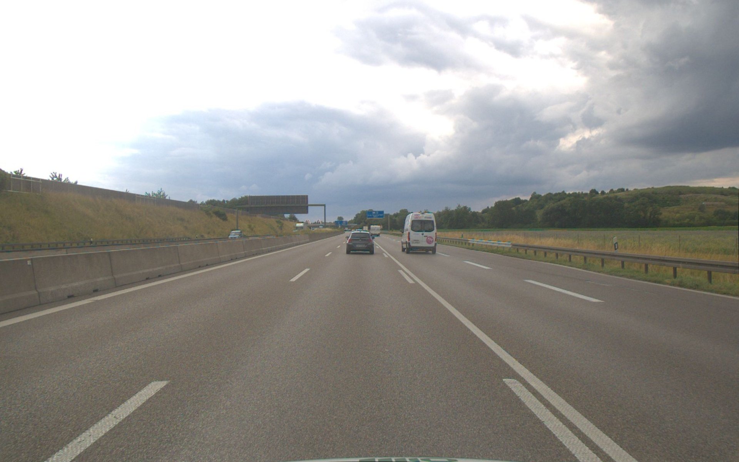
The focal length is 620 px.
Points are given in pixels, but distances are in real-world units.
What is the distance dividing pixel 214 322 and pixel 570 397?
6459 mm

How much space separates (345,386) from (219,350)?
8.29 feet

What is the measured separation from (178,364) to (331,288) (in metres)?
9.58

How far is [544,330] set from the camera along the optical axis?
10.2 m

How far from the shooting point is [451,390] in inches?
244

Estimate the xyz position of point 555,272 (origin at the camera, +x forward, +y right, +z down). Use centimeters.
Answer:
(2484, 721, 171)

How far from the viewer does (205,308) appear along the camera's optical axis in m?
12.3

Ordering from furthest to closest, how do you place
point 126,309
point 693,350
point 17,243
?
point 17,243
point 126,309
point 693,350

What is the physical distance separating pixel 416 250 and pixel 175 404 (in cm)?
3489

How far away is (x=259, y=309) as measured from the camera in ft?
40.0

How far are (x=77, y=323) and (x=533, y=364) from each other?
7420mm

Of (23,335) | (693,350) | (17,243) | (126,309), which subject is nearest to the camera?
(693,350)

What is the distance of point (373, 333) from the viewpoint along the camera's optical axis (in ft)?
31.8

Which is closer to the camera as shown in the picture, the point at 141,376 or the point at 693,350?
the point at 141,376

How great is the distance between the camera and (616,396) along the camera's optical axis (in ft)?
19.8

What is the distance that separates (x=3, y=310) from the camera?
10934mm

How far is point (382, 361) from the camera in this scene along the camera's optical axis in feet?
24.8

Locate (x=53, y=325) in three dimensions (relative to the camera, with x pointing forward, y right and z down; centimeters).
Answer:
(1021, -530, 153)

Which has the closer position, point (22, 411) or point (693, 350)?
point (22, 411)

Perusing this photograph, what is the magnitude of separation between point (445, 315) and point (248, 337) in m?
4.11

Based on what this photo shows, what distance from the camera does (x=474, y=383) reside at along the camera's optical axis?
6488 mm

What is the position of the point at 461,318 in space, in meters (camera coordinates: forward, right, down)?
(11.40, 1.57, 1.59)

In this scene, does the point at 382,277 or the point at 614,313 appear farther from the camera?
the point at 382,277
